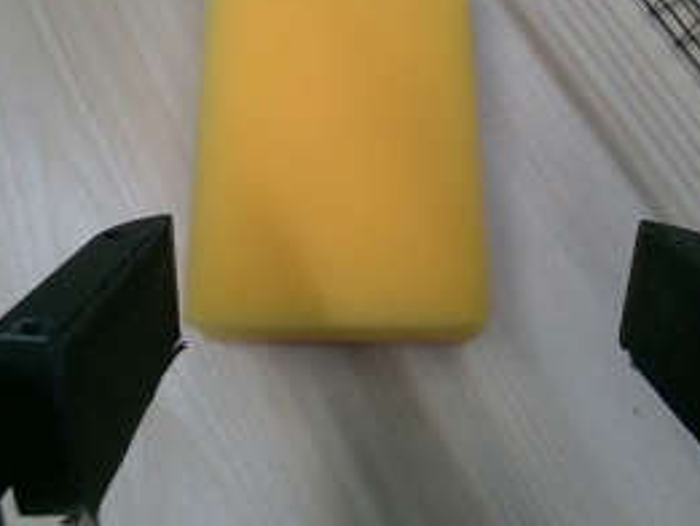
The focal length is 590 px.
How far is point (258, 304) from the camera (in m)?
0.133
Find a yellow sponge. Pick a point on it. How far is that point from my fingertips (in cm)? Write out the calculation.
Where the fingertips would meet: pixel (388, 237), depth ≈ 11.2 cm
Yellow sponge: pixel (336, 234), depth ≈ 13.6 cm
Ahead = object depth − fingertip depth = 13.6 − 11.2 = 2.4 cm
Right of the fingertips ≈ -1.0 cm
Down from the fingertips ≈ 0.1 cm
Straight-line distance = √(ahead² + right² + down²) = √(2.4² + (-1.0)² + 0.1²) = 2.6 cm
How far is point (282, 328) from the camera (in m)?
0.133
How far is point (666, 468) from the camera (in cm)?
14.5
